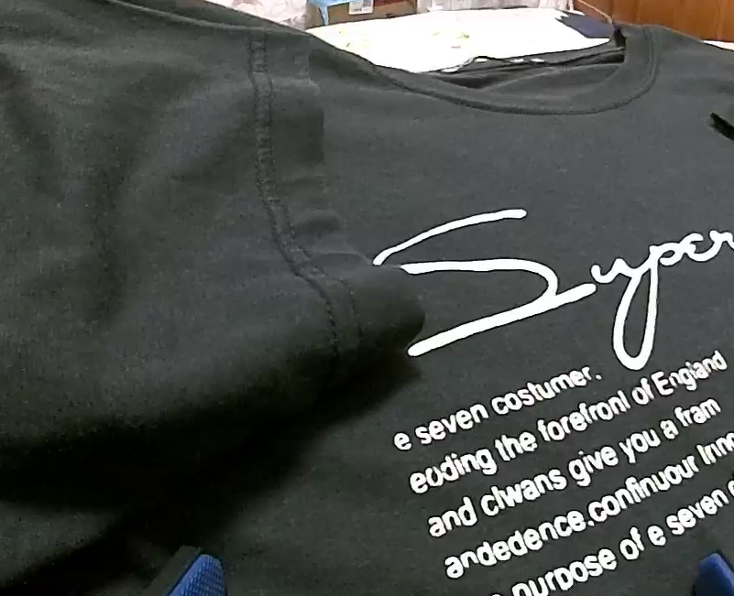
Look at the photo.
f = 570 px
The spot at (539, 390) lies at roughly 13.1 cm from the camera.
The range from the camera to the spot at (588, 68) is 26.6 cm.
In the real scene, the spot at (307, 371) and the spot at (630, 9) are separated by 207.0 cm, point to point.
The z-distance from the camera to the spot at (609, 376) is 13.2 cm.
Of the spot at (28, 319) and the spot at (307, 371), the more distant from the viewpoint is the spot at (307, 371).
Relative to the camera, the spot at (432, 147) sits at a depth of 19.3 cm.
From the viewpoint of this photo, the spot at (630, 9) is 165.4 cm away.
